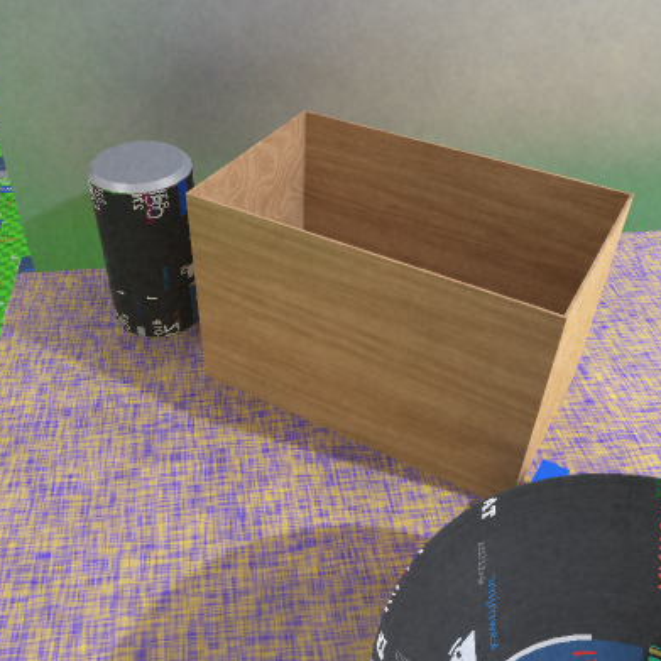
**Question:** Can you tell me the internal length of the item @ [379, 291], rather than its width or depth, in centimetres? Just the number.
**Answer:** 20.8

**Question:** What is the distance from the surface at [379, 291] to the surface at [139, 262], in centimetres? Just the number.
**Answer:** 18.0

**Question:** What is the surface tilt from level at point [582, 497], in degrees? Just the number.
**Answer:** 70

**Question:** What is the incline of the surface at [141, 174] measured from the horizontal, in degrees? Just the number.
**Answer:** 1

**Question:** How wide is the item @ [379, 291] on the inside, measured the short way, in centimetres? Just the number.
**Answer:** 12.5

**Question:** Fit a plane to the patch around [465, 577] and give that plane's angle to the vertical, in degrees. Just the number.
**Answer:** 29

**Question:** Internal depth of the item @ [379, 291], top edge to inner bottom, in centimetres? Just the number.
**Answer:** 13.6

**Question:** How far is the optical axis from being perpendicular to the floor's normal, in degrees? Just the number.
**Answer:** 40

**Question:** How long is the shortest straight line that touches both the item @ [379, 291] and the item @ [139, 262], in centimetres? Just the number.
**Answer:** 3.5

